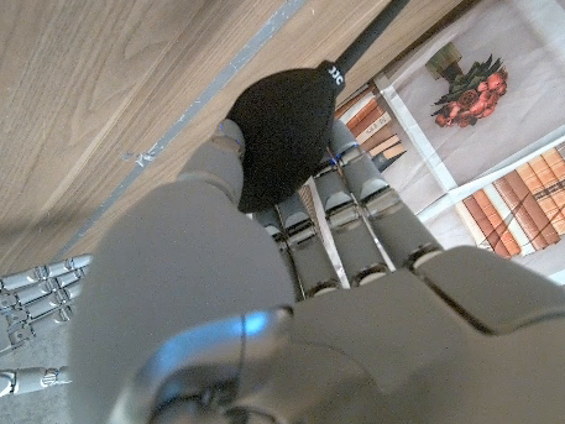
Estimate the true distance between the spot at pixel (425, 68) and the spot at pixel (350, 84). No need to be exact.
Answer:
0.11 m
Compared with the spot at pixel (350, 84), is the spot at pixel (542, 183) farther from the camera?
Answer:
no
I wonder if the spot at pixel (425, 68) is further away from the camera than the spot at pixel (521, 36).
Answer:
yes
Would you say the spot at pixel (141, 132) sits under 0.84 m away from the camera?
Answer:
yes
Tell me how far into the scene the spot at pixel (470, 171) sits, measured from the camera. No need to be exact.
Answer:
0.40 m
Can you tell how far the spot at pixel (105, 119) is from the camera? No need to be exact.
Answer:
0.30 m
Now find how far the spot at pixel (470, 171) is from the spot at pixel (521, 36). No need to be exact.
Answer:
0.16 m
